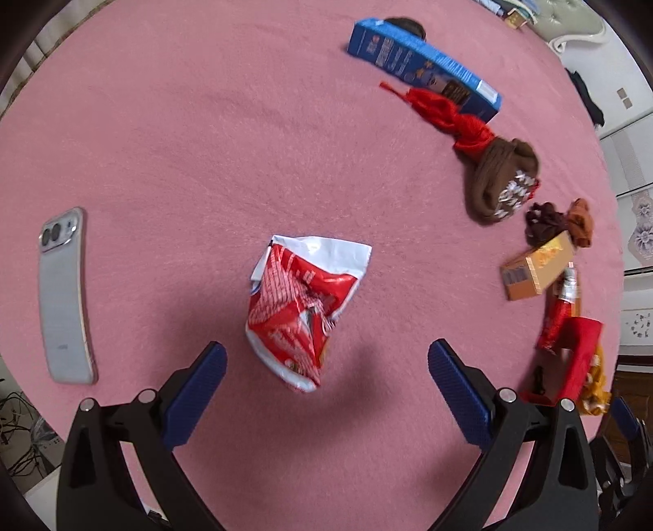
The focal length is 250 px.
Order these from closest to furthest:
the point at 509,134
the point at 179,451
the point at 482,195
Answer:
1. the point at 179,451
2. the point at 482,195
3. the point at 509,134

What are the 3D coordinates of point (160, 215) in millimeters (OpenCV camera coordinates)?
(-125, -44, 153)

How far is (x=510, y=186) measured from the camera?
17.5 centimetres

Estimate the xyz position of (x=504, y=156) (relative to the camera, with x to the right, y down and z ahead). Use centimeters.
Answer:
(16.1, -10.8, 17.0)

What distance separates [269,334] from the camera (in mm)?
134

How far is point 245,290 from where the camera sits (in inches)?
6.27

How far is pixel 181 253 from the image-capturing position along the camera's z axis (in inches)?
6.05

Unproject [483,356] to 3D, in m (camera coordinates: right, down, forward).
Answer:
(0.140, 0.074, 0.187)

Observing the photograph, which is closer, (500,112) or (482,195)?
(482,195)

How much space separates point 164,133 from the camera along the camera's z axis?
6.21 inches

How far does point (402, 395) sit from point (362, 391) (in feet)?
0.110

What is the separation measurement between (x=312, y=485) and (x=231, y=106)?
0.324 m

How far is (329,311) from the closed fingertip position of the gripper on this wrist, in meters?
0.019

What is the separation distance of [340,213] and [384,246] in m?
0.039

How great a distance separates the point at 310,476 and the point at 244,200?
0.215 meters

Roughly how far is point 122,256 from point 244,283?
105 millimetres

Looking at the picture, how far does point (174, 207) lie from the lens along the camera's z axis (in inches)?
6.11

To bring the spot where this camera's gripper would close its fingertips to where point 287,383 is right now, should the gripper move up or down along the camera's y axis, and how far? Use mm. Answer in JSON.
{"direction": "down", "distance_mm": 39}

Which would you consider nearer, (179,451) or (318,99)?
(179,451)

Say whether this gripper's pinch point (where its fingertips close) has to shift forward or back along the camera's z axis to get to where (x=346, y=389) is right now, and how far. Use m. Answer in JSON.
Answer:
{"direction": "forward", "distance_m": 0.033}

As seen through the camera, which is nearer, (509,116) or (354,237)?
(354,237)

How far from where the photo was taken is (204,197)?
0.160 metres

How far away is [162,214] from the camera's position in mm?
153

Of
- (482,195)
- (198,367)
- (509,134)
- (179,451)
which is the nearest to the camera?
(198,367)

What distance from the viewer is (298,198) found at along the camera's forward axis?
17.1cm

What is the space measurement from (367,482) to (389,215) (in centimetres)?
22.3

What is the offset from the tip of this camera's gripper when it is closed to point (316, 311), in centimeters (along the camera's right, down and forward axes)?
(-0.6, -1.4, 0.9)
